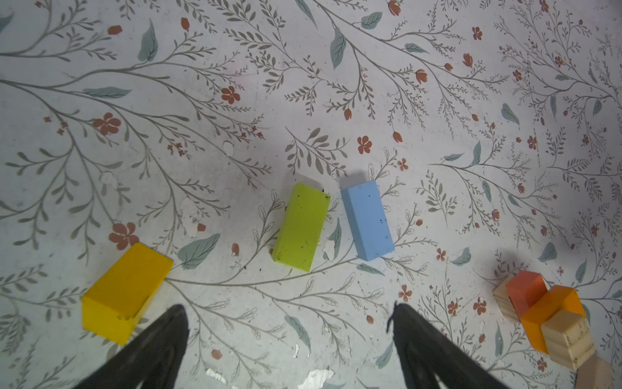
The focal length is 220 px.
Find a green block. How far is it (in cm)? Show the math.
Location: (301, 227)
Edge pixels: (283, 220), (320, 233)
Span in pixels = sqrt((320 - 283)^2 + (233 - 220)^2) = 39 px
Real span ≈ 3.2 cm
Depth = focal length * real span / span in pixels = 220 * 3.2 / 39 = 18.1 cm
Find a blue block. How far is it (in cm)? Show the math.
Location: (366, 220)
Edge pixels: (358, 185), (377, 257)
Span in pixels = sqrt((377 - 358)^2 + (257 - 185)^2) = 74 px
Real span ≈ 6.0 cm
Depth = focal length * real span / span in pixels = 220 * 6.0 / 74 = 17.8 cm
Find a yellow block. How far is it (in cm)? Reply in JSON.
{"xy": [125, 293], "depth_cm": 13.2}
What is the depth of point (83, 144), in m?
0.15
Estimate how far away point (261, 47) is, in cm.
19.4
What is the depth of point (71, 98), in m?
0.15
